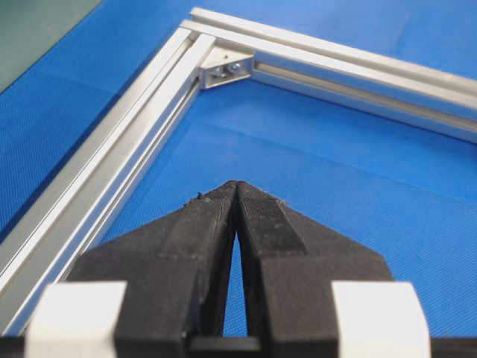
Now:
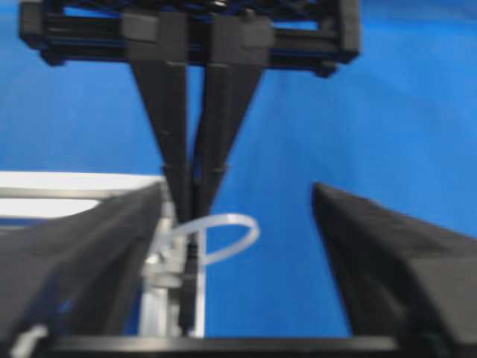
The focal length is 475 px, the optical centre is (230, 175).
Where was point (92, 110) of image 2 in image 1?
[466, 51]
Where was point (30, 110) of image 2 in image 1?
[414, 39]
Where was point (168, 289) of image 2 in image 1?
out of view
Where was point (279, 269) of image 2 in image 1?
out of view
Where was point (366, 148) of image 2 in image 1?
out of view
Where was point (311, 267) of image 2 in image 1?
out of view
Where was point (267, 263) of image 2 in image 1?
out of view
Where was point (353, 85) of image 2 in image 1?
out of view
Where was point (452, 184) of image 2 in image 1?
out of view
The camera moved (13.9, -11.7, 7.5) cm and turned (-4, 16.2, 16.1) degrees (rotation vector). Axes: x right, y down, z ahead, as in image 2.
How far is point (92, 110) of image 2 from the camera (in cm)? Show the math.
Same point in image 1: (466, 51)
Lens distortion: small
With the camera's turn undone = (466, 51) rotated by (4, -16.2, -16.1) degrees = (277, -13)
Parallax in x = 277 - 92 = 185 px
Pixels from centre = 277 - 230 = 47 px
Depth = (focal length * move right - pixels from centre * move ahead) / parallax = (475 * 13.9 - 47 * 7.5) / 185 = (6602.5 - 352.5) / 185 = 6250 / 185 = 33.8 cm
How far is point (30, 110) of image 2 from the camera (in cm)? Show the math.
Same point in image 1: (414, 39)
Lens distortion: small
With the camera's turn undone = (414, 39) rotated by (4, -16.2, -16.1) degrees = (229, -15)
Parallax in x = 229 - 30 = 199 px
Pixels from centre = 229 - 230 = -1 px
Depth = (focal length * move right - pixels from centre * move ahead) / parallax = (475 * 13.9 - (-1) * 7.5) / 199 = (6602.5 - (-7.5)) / 199 = 6610 / 199 = 33.2 cm
